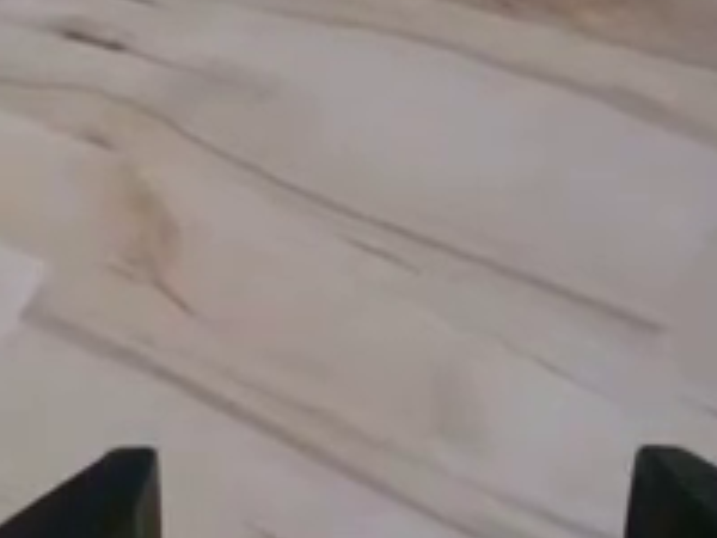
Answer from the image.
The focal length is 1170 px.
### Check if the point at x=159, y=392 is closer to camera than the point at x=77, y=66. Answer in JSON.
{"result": true}

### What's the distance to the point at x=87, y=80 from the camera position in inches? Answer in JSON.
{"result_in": 16.1}

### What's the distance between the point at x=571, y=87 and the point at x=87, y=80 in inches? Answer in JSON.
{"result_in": 6.6}

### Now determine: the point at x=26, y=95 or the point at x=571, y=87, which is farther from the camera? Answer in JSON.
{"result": "point at x=26, y=95"}

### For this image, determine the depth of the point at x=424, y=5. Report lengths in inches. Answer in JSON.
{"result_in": 15.2}

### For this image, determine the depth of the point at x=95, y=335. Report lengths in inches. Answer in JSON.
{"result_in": 14.2}

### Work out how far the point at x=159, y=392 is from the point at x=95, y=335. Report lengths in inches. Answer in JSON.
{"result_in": 1.2}

